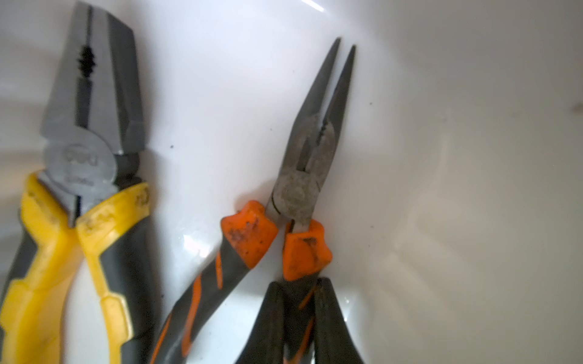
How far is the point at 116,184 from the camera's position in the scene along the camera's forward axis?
0.07m

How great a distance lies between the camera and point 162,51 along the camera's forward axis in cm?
7.2

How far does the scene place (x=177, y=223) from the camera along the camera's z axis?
85 mm

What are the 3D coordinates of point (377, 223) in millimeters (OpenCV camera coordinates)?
(40, 20, 98)

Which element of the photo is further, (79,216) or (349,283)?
(349,283)

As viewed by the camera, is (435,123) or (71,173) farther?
(435,123)

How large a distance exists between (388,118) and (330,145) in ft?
0.10

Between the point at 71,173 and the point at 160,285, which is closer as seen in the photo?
the point at 71,173

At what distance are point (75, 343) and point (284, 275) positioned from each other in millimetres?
98

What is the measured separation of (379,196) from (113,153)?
0.10 meters

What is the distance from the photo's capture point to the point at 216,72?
0.245 feet

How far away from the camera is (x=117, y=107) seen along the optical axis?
6.4 centimetres

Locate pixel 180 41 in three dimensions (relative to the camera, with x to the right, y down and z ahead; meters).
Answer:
(-0.040, -0.045, 0.072)

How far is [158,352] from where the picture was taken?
78 mm

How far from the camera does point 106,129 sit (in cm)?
6.4

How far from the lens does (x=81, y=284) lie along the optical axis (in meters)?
0.08

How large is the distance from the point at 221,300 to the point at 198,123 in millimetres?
64

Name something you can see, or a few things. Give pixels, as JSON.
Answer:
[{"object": "needle-nose pliers", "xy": [302, 176]}]
